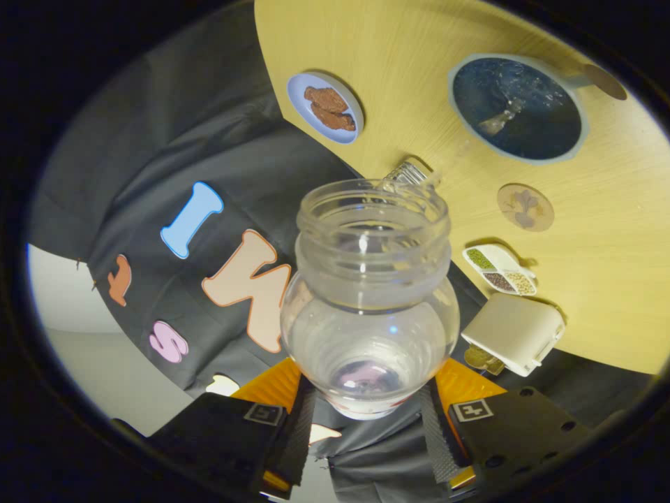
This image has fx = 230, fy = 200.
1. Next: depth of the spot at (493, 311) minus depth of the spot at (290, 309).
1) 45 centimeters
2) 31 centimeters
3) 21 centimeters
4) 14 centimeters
2
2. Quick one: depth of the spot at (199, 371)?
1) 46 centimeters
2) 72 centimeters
2
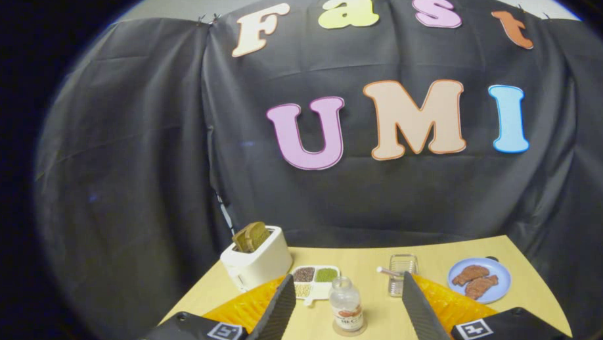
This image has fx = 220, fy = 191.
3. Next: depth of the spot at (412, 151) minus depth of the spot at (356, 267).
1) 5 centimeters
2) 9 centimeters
2
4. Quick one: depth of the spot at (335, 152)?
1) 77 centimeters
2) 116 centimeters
1
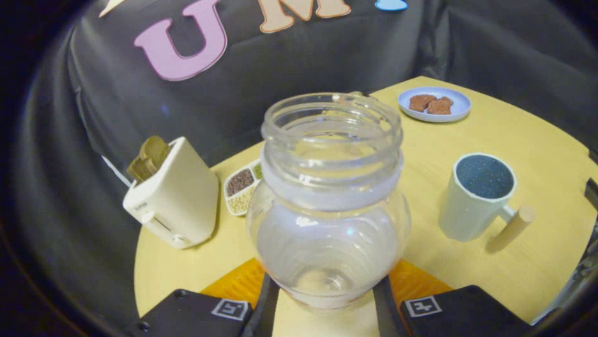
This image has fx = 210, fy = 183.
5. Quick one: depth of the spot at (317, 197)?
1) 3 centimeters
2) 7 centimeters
2
